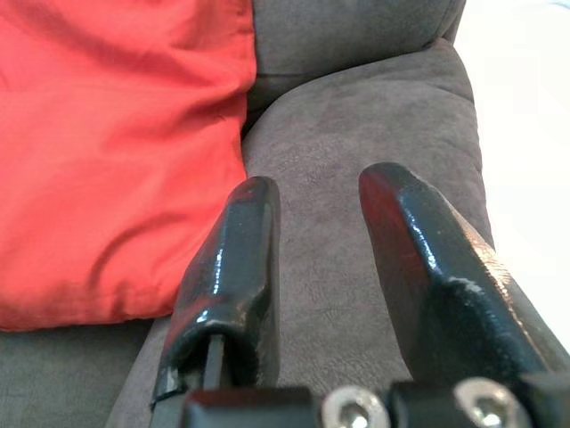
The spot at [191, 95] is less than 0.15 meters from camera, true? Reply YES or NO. NO
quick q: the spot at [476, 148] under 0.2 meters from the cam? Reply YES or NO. NO
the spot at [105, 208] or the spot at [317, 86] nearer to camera the spot at [105, 208]
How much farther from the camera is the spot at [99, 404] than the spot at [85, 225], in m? 0.042 meters
